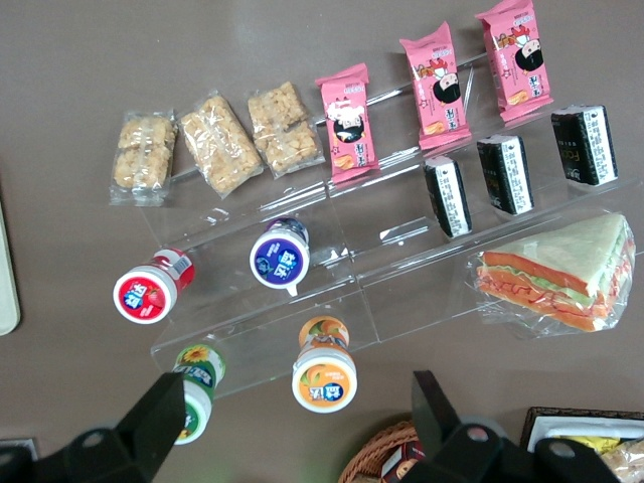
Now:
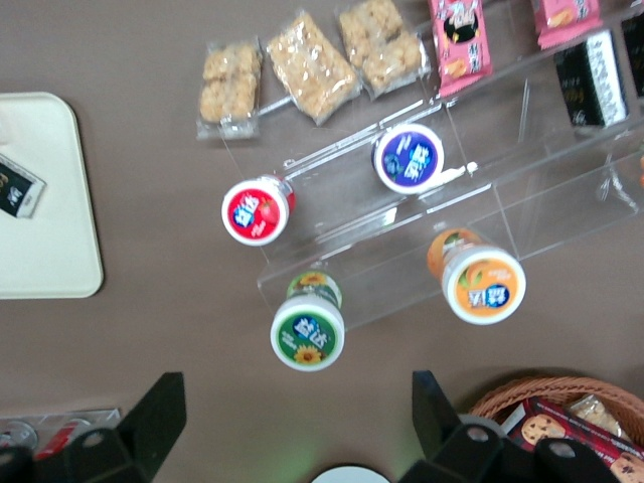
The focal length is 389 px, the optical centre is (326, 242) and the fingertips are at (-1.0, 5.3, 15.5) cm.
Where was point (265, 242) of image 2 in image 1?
[153, 321]
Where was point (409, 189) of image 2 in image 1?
[278, 285]
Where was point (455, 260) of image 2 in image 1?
[300, 360]
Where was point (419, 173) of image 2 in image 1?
[287, 273]
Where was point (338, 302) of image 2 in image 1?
[217, 376]
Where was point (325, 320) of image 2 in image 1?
[189, 405]
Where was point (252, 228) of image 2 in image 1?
[140, 310]
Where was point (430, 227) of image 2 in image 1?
[304, 311]
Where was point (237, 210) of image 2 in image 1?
[127, 295]
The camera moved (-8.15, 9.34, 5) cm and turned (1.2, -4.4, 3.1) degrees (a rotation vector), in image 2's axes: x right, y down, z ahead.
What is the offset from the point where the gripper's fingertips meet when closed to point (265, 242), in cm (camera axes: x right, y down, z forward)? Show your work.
In image 1: (153, 321)
Lens distortion: small
Without the rotation = (153, 321) rotated by (-1.2, 4.4, -3.1) degrees = (192, 335)
Shift in y = 335 − 242 = 93 px
Pixels from centre = 335 − 242 = 93 px
Depth = (focal length × move down − pixels from centre × move ahead) / shift = (389 × 9.34 − 93 × 5) / 93 = (3633.26 − 465) / 93 = 3168.26 / 93 = 34.1 cm
Right of the camera = (x − centre x) × depth / focal length = (265 − 326) × 34.1 / 389 = -5.3 cm
Down from the camera = (y − centre y) × depth / focal length = (242 − 242) × 34.1 / 389 = 0.0 cm
Offset = (right, down, depth) − fingertips = (-5.3, 0.0, 34.1) − (-1.0, 5.3, 15.5) = (-4.3, -5.3, 18.6) cm
Between the fingers? no
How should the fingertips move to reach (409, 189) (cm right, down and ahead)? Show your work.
In image 1: (278, 285)
Lens distortion: small
Without the rotation = (278, 285) rotated by (-1.2, 4.4, -3.1) degrees = (311, 295)
Shift in y = 295 − 189 = 106 px
Pixels from centre = 295 − 242 = 53 px
Depth = (focal length × move down − pixels from centre × move ahead) / shift = (389 × 9.34 − 53 × 5) / 106 = (3633.26 − 265) / 106 = 3368.26 / 106 = 31.8 cm
Right of the camera = (x − centre x) × depth / focal length = (409 − 326) × 31.8 / 389 = 6.8 cm
Down from the camera = (y − centre y) × depth / focal length = (189 − 242) × 31.8 / 389 = -4.3 cm
Offset = (right, down, depth) − fingertips = (6.8, -4.3, 31.8) − (-1.0, 5.3, 15.5) = (7.8, -9.6, 16.3) cm
Between the fingers? no
